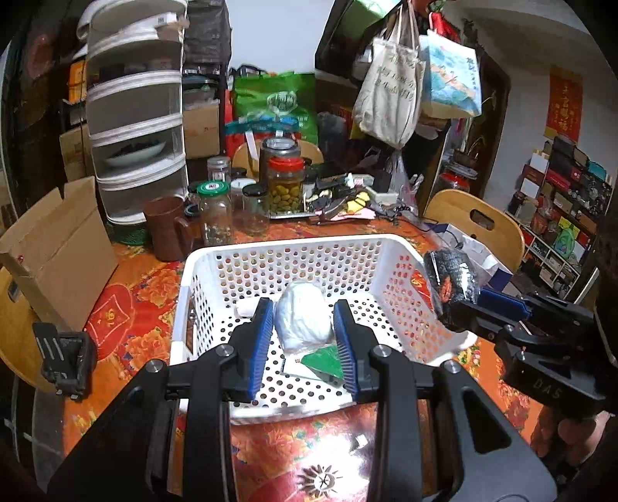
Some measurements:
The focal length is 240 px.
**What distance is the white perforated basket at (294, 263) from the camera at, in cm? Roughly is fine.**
The camera is 34 centimetres from the white perforated basket at (294, 263).

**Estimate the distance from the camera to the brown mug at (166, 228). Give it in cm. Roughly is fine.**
It's about 40 centimetres away.

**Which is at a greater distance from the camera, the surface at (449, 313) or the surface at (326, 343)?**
That would be the surface at (449, 313).

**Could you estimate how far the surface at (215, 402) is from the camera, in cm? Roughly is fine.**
Close to 5 centimetres.

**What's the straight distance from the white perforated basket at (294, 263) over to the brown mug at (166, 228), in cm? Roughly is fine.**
Looks like 26 centimetres.

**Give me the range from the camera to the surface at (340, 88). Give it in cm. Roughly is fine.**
Roughly 118 centimetres from the viewpoint.

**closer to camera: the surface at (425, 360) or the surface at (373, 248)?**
It looks like the surface at (425, 360) is nearer.

